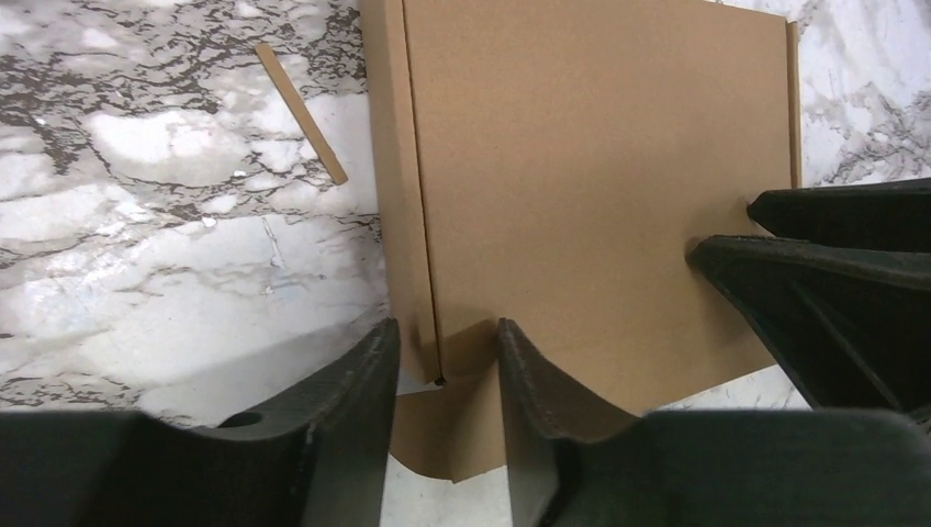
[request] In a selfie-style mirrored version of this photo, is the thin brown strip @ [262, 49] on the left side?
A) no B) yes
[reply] A) no
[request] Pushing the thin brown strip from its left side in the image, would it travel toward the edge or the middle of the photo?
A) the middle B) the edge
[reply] A) the middle
